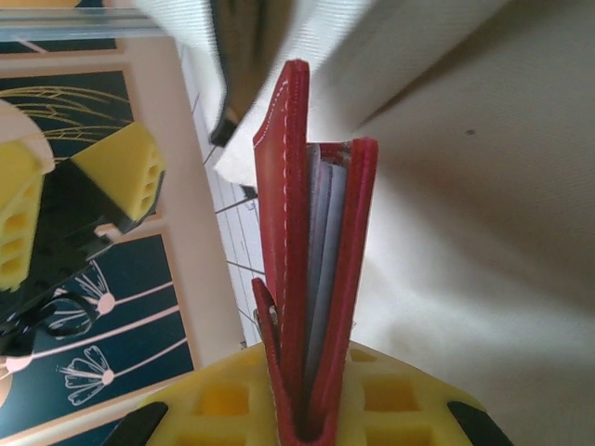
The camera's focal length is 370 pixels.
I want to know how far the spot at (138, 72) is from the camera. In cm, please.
76.8 cm

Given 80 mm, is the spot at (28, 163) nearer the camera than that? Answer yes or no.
No

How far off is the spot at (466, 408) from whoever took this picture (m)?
0.060 m

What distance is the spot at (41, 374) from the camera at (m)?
0.675 m

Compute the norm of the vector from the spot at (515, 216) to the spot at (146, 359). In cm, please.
80.8 cm

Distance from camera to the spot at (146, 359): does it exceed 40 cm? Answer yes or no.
Yes

